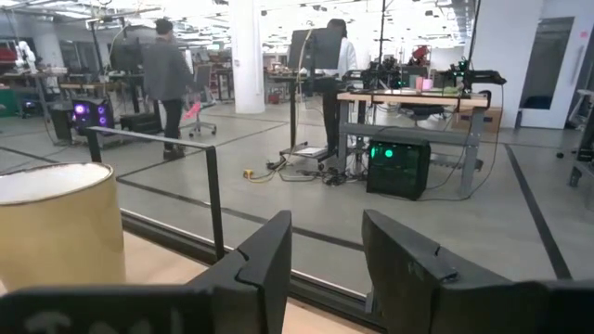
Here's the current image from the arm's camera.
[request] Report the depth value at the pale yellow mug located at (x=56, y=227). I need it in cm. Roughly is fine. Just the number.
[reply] 21
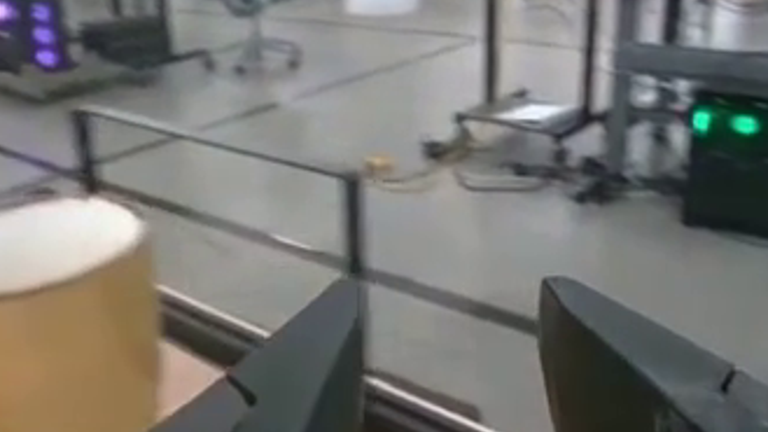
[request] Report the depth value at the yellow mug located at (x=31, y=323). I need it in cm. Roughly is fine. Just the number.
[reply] 26
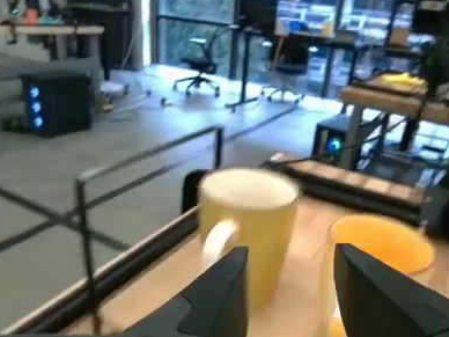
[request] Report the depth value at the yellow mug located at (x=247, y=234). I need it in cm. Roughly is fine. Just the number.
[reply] 32
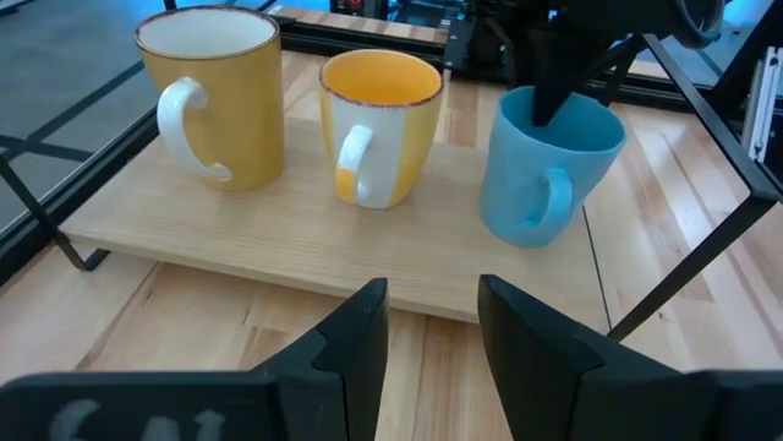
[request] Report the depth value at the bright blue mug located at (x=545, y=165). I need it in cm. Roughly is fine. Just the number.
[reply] 26
